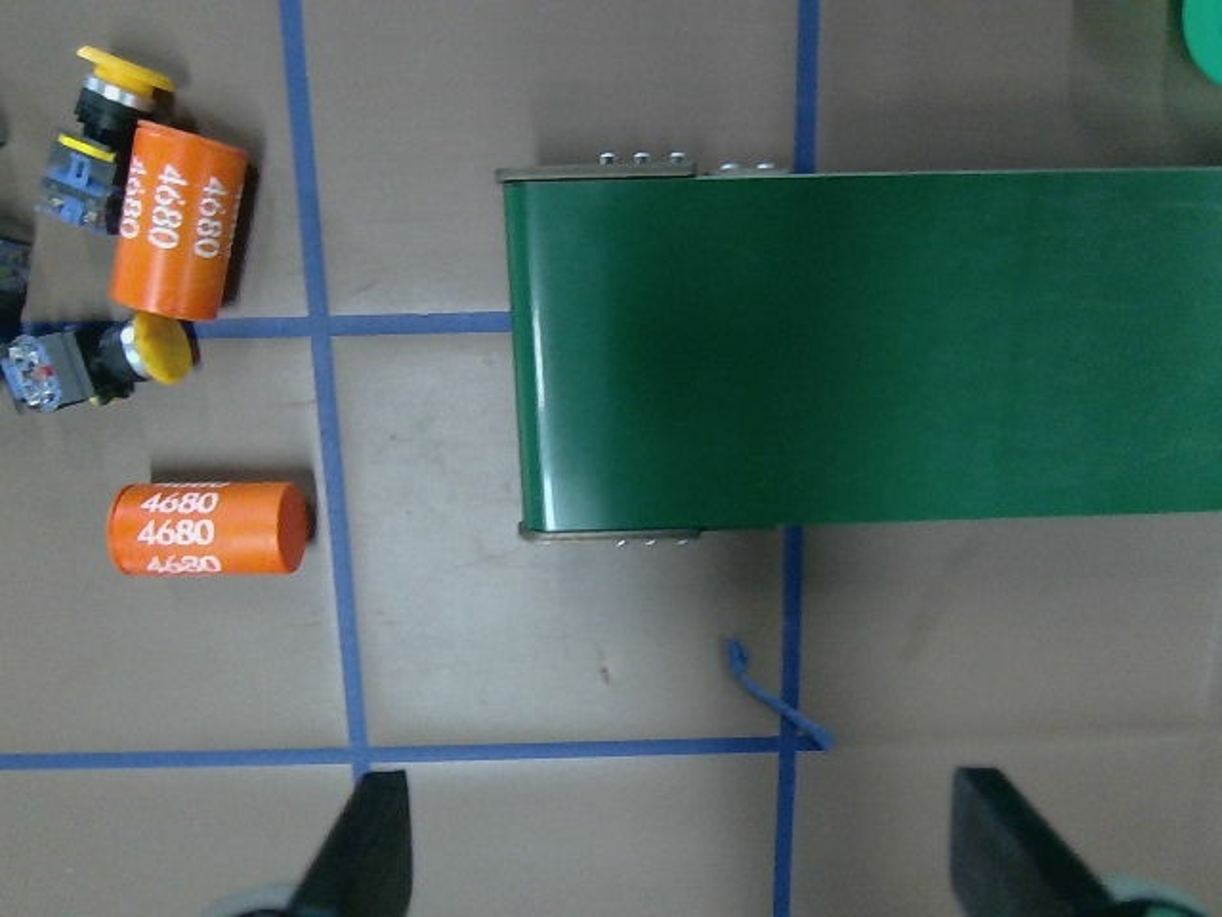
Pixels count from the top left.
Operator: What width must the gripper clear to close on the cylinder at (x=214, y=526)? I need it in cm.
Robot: I'd estimate 4.4 centimeters.
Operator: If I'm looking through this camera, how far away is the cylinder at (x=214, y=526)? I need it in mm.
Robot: Depth: 419 millimeters.
